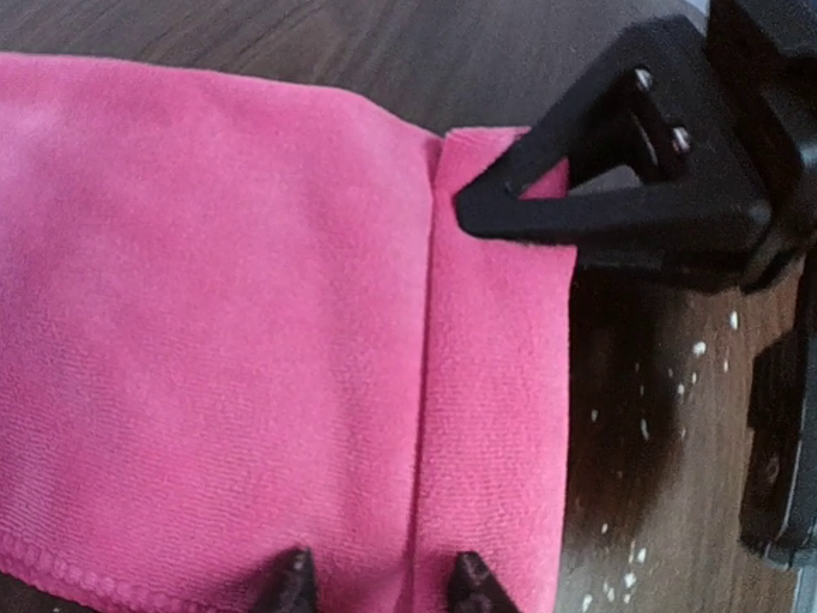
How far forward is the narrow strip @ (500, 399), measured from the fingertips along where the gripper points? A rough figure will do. 2 cm
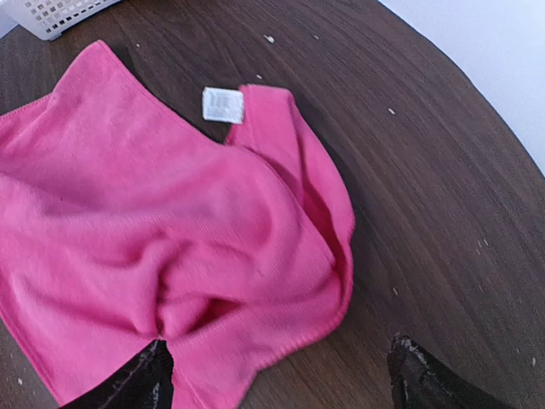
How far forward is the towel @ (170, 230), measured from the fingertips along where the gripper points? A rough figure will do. 8 cm
